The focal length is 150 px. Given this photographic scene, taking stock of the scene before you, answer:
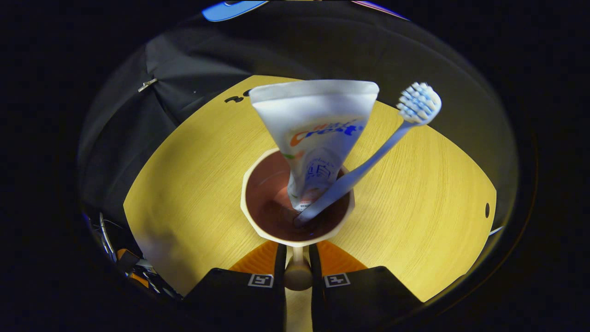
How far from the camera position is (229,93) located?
1.382 ft

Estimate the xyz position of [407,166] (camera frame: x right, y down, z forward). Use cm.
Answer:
(20.8, -0.8, 21.6)

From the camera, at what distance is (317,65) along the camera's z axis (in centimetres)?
28.8

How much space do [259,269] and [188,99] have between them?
0.802m

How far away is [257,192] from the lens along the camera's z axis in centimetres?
11.4

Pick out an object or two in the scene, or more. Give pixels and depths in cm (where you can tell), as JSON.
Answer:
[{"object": "toothpaste", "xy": [318, 133]}, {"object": "cup", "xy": [258, 216], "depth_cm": 9.9}, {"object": "toothbrush", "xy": [368, 161]}]

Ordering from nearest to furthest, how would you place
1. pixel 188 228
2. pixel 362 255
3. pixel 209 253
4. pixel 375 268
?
pixel 375 268, pixel 362 255, pixel 209 253, pixel 188 228

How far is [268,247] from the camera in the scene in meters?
0.109

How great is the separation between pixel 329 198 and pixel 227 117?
369 millimetres

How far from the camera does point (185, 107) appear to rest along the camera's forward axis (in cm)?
53.5

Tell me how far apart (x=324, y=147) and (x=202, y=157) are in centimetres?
30.8

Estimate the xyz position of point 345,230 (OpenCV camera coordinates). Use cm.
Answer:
(7.1, 9.5, 18.4)

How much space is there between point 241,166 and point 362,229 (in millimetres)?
233

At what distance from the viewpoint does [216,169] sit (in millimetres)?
261

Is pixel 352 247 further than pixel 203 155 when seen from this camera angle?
No

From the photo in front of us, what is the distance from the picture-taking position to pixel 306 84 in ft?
0.144

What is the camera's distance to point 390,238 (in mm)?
164

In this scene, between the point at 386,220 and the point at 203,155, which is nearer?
the point at 386,220
